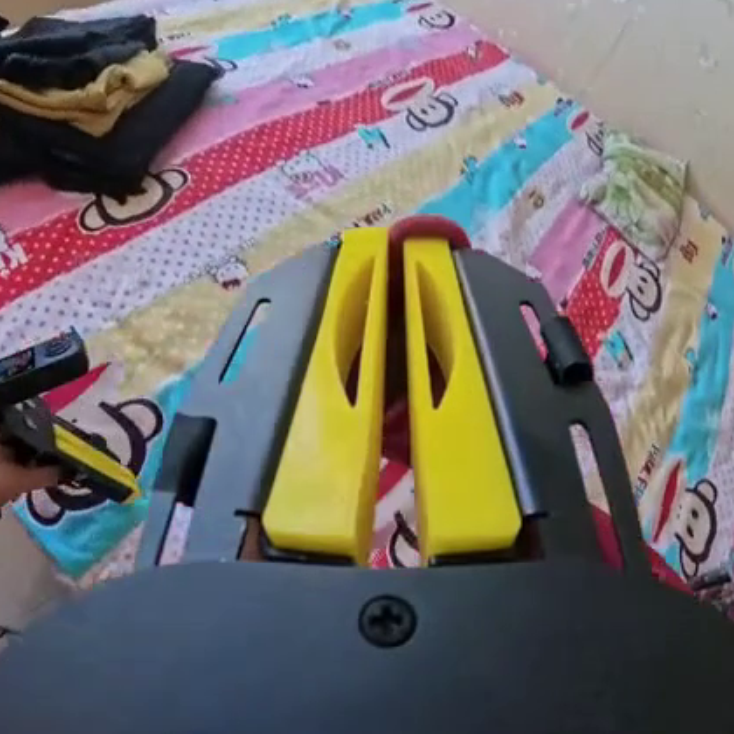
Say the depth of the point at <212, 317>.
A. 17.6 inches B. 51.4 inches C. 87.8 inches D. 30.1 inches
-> D
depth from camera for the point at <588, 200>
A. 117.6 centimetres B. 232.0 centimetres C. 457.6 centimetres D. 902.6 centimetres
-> A
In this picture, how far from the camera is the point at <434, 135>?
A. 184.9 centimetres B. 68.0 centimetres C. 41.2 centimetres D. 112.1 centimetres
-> D
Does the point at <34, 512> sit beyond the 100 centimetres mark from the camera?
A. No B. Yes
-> A
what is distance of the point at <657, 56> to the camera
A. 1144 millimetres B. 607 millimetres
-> A
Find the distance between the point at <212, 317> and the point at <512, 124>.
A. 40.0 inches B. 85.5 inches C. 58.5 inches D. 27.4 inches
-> A
